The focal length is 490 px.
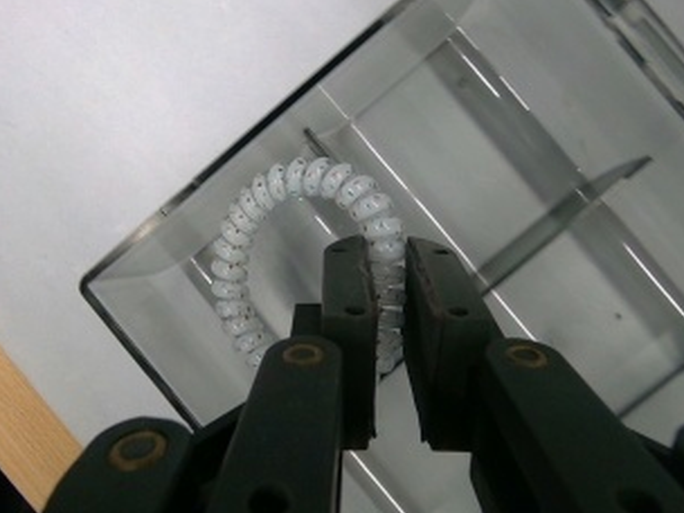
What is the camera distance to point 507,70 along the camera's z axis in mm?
140

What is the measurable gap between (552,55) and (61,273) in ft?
0.53

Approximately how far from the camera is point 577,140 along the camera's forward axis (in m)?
0.14

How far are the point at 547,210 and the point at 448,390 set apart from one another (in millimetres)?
84

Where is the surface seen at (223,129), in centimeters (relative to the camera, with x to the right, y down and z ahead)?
(-3.5, -3.8, 14.7)

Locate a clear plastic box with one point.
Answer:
(545, 138)

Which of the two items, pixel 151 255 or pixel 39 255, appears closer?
pixel 151 255

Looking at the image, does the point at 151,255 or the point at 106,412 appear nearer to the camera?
the point at 151,255

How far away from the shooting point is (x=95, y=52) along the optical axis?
0.485 feet

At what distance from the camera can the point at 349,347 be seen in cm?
7.7

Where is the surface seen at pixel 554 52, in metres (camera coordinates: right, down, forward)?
(0.061, -0.058, 0.140)

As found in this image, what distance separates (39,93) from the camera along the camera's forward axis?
149 millimetres

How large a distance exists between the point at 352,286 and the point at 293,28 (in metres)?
0.10

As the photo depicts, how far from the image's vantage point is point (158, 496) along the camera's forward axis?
4.9 centimetres

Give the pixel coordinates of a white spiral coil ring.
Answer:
[266,205]

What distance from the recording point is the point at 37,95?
15.0cm

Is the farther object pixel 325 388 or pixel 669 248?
pixel 669 248

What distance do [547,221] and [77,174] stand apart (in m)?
0.14

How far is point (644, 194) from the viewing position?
0.14 metres
